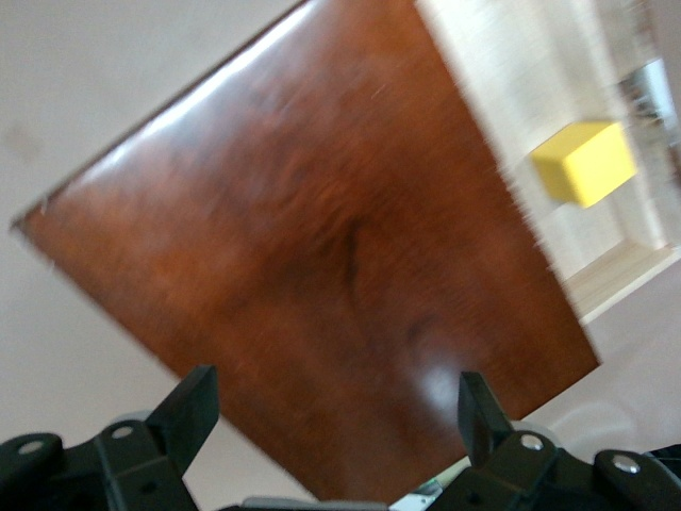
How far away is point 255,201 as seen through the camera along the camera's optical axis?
0.243m

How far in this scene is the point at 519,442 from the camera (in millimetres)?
98

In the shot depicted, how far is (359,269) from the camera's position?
26.8cm

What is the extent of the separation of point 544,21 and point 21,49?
0.453m

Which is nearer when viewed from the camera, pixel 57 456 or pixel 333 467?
pixel 57 456

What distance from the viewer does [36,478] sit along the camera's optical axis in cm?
9.1

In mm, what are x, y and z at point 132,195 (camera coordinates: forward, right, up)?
(231, -119, 36)

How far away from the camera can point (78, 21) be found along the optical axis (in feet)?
1.212

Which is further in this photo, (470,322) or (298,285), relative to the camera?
(470,322)

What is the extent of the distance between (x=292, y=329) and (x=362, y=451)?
0.407ft

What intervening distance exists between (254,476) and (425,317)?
0.437 metres

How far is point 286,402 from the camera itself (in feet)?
0.963

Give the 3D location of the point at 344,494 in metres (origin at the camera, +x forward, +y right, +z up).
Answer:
(0.334, 0.000, -0.191)

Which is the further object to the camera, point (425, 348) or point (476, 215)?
point (425, 348)

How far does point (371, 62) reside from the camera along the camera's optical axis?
0.746 ft

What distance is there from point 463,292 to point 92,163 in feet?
0.794

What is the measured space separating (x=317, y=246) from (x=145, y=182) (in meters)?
0.105

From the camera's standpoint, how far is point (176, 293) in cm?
25.3

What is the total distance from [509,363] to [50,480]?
29.6cm

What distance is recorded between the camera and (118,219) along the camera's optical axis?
23.4 centimetres

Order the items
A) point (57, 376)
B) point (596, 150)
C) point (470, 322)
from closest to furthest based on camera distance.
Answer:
point (470, 322)
point (596, 150)
point (57, 376)

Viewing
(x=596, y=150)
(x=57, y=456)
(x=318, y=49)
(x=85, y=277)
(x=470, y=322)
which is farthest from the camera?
(x=596, y=150)

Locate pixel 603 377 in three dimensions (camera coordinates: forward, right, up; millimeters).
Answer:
(619, 394, -178)
